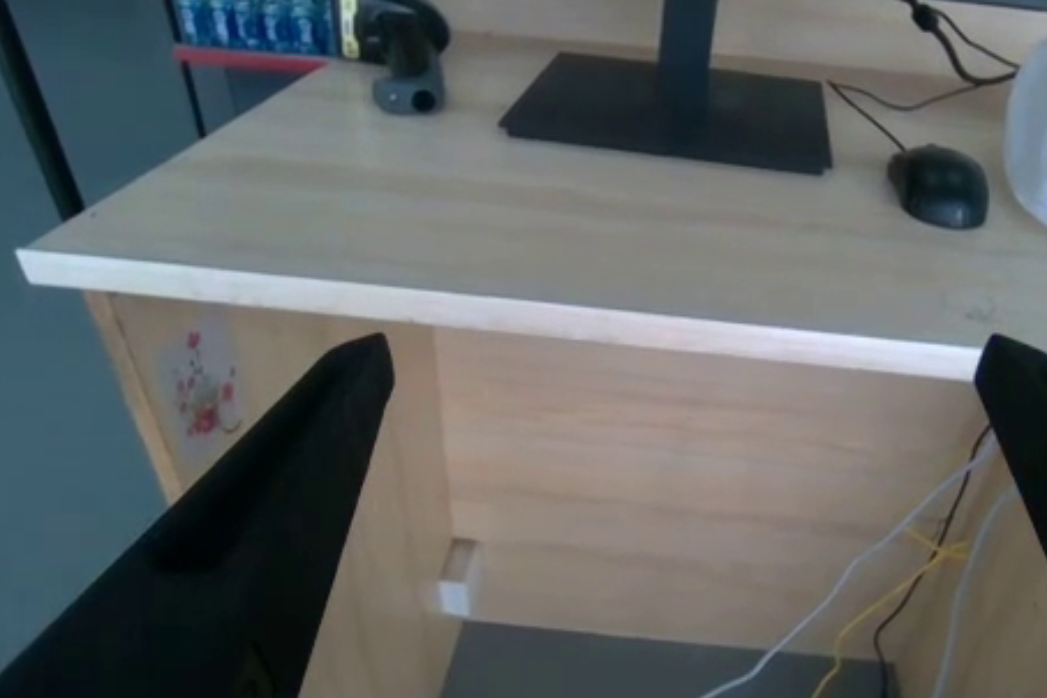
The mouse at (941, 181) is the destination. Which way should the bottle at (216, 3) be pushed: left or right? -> Right.
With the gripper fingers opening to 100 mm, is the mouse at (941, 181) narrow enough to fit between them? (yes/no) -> Yes.
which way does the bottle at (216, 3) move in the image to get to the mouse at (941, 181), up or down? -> Down.
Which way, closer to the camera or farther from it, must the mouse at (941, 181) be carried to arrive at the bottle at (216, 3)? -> Farther.
